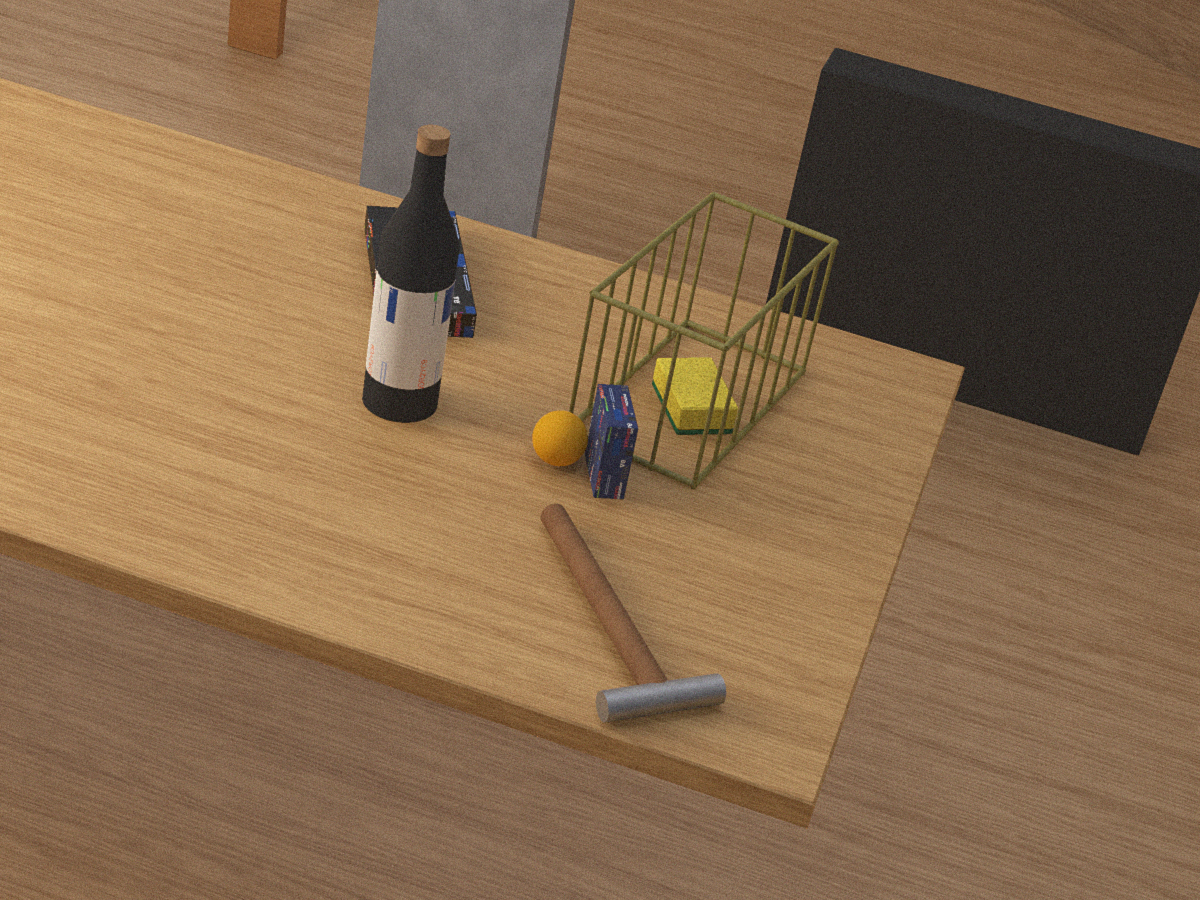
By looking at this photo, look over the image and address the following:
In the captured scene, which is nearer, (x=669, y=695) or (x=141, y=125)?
(x=669, y=695)

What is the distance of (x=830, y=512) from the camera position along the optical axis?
2.084m

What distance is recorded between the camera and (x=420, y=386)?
2074 mm

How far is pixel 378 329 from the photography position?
2.047m

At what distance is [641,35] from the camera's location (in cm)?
467.9

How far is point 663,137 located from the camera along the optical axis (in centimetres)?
427.3

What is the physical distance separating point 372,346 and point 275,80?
2.270 meters

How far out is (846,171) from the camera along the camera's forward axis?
345.5 cm

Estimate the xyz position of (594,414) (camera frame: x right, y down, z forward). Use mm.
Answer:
(-5, -35, 2059)

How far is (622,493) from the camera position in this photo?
6.696ft

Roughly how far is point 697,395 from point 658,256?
1.729 metres

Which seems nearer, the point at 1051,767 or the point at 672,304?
the point at 672,304

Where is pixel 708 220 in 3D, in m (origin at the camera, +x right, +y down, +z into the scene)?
(0.116, -0.245, 2.259)

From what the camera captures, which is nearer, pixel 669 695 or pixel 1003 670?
pixel 669 695

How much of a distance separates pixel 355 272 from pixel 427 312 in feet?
1.036

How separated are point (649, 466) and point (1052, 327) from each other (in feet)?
5.164

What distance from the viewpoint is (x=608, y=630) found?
185.6 cm
